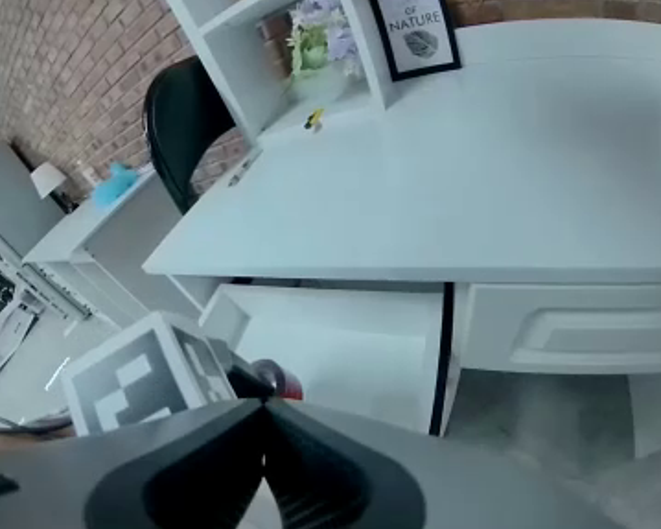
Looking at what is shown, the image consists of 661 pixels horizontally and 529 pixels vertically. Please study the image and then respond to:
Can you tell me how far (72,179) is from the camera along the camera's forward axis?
1.319 meters

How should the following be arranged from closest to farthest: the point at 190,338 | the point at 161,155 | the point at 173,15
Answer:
the point at 190,338 → the point at 161,155 → the point at 173,15

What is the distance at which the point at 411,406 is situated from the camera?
30.9 cm

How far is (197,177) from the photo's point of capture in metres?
1.079

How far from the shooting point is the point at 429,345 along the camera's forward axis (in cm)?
28.2

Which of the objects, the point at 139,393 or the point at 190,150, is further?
the point at 190,150

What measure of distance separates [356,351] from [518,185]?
271mm

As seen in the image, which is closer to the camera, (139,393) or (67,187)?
(139,393)

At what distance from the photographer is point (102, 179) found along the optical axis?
122.4cm

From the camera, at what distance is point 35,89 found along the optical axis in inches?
31.72

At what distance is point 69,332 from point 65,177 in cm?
139.4

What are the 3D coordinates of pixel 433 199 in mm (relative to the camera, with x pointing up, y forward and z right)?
(56, 245, 92)

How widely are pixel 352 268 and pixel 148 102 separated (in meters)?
0.427

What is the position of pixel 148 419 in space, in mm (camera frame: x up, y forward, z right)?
(-62, 85, -69)

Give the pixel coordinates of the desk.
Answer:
[569,174]

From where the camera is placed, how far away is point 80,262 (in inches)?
31.43

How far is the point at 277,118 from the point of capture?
1.955 feet

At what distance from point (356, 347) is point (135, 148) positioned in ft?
4.240
